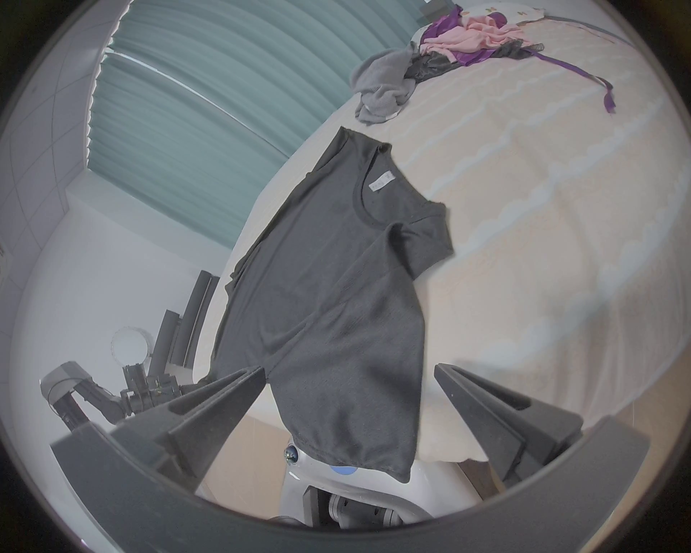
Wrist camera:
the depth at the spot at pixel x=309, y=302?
215 millimetres.
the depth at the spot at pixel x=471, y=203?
128 millimetres.
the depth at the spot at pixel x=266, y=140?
1328 millimetres.
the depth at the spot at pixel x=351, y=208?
235 millimetres.
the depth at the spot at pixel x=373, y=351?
129 millimetres.
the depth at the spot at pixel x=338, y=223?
248 millimetres.
